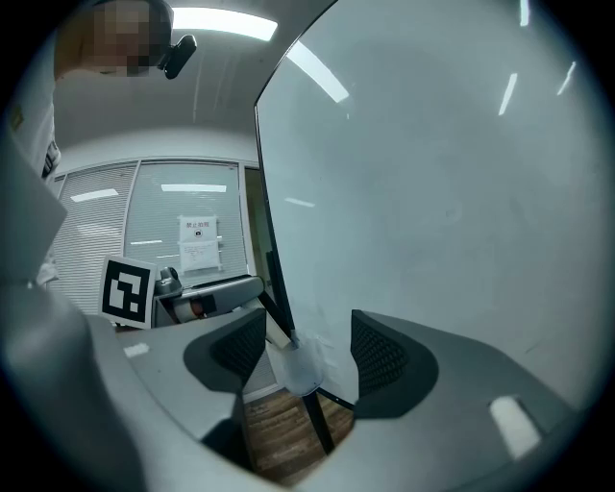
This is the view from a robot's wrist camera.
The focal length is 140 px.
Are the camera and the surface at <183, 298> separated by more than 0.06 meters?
Yes.
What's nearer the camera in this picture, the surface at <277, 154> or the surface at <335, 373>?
The surface at <335, 373>.
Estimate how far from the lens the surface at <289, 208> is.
0.260 meters.
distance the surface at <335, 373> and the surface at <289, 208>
0.304 meters.
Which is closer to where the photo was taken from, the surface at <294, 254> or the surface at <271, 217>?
The surface at <294, 254>.
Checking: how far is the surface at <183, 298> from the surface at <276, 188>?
0.254 meters.
